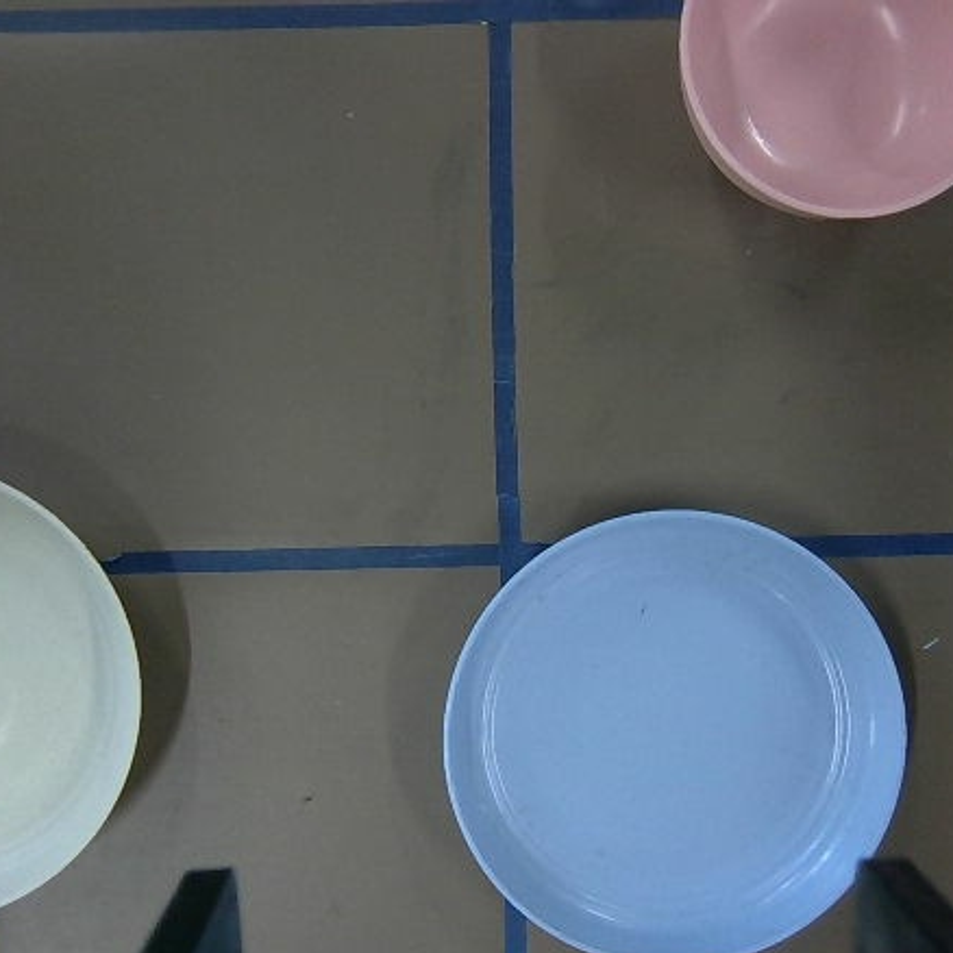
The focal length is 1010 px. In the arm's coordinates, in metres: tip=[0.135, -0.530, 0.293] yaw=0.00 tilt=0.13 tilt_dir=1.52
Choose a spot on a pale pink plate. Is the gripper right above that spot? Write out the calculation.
Pale pink plate: at (836, 107)
Spot straight below the gripper: (492, 664)
Gap right in the image ≈ 0.155 m
Gap up in the image ≈ 0.240 m
Image right, in the arm's axes = (cos(yaw), sin(yaw)) = (cos(0.00), sin(0.00)) = (1.000, 0.000)
Image up, in the arm's axes = (-sin(yaw), cos(yaw)) = (0.000, 1.000)
Move = gap right × image right + gap up × image up = 0.155 × (1.000, 0.000) + 0.240 × (0.000, 1.000) = (0.155, 0.240) m
New position = tip + move = (0.135, -0.530) + (0.155, 0.240) = (0.290, -0.290) m
Length of the move = √(0.155² + 0.240²) = 0.286 m
Lined up (within 0.02 m)? 0.286 ≥ 0.02, so no
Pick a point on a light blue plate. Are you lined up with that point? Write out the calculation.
Light blue plate: at (675, 727)
Spot straight below the gripper: (492, 664)
Gap right in the image ≈ 0.083 m
Gap up in the image ≈ -0.032 m
Image right, in the arm's axes = (cos(yaw), sin(yaw)) = (cos(0.00), sin(0.00)) = (1.000, 0.000)
Image up, in the arm's axes = (-sin(yaw), cos(yaw)) = (0.000, 1.000)
Move = gap right × image right + gap up × image up = 0.083 × (1.000, 0.000) + (-0.032) × (0.000, 1.000) = (0.083, -0.032) m
New position = tip + move = (0.135, -0.530) + (0.083, -0.032) = (0.218, -0.562) m
Length of the move = √(0.083² + (-0.032)²) = 0.089 m
Lined up (within 0.02 m)? 0.089 ≥ 0.02, so no
